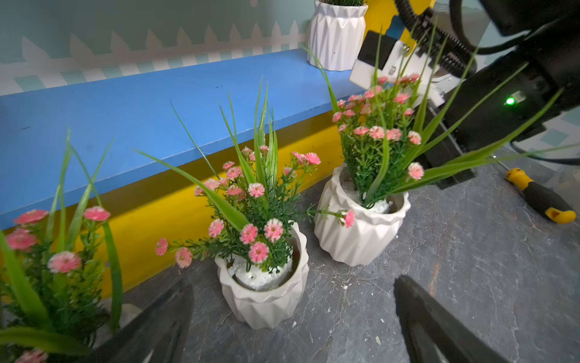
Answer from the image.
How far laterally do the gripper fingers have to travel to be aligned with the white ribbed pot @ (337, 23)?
Should be 0.066 m right.

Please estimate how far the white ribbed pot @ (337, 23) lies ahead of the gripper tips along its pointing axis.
Approx. 0.298 m.

